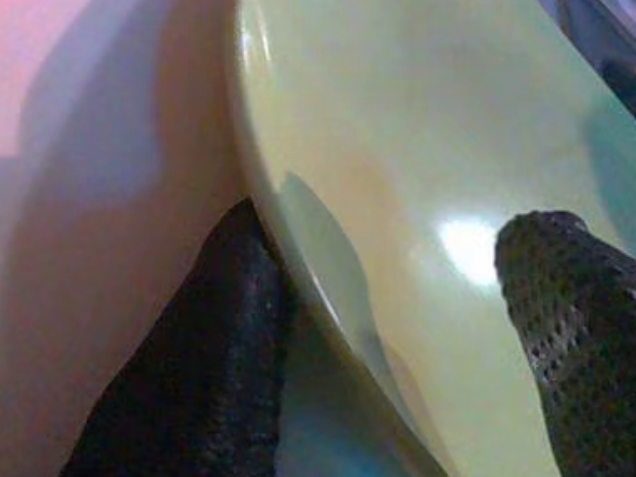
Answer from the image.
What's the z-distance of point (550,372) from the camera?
9 cm
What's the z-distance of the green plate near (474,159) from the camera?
19 cm
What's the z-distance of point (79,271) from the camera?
10 cm
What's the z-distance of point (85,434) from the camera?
6 cm
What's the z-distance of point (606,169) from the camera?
25 cm
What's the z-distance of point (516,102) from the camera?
23 cm
